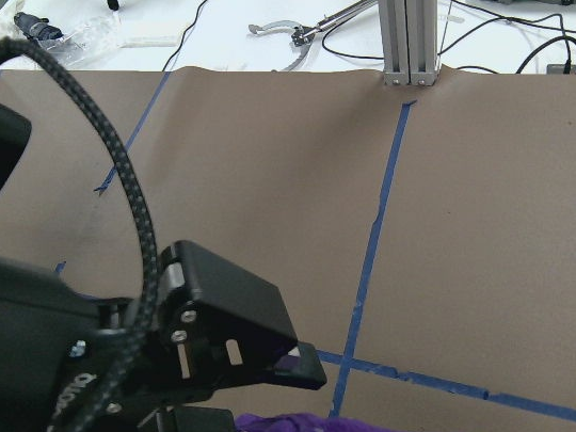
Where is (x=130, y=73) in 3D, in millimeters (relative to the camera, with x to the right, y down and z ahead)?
(-273, -248, 848)

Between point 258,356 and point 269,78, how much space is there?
0.589 metres

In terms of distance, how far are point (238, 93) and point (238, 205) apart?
0.681 feet

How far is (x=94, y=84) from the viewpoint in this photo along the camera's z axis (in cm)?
85.7

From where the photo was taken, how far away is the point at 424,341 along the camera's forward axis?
48.2 centimetres

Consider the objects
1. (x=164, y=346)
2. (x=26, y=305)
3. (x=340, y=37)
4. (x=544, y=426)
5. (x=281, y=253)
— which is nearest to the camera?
(x=26, y=305)

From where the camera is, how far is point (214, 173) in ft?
2.202

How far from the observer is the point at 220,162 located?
680mm

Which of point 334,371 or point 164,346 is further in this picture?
point 334,371

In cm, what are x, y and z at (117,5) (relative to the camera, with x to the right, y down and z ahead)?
(-41.0, -50.7, 117.9)

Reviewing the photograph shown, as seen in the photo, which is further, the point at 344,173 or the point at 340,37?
the point at 340,37

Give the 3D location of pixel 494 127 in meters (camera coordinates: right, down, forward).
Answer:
(0.245, -0.105, 0.595)

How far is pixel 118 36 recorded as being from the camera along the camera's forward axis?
42.09 inches

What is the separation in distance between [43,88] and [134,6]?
1.277ft

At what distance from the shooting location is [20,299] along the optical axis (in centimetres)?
17.1

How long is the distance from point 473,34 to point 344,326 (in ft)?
1.901

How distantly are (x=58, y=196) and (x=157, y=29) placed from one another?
531mm

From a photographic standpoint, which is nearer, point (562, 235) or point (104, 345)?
point (104, 345)

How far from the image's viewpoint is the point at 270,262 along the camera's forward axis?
1.880ft

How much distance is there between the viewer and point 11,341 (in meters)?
0.163

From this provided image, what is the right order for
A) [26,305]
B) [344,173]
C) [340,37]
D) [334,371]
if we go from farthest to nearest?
[340,37]
[344,173]
[334,371]
[26,305]

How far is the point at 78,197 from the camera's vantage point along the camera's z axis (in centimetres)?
71.5

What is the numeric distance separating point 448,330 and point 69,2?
1251mm
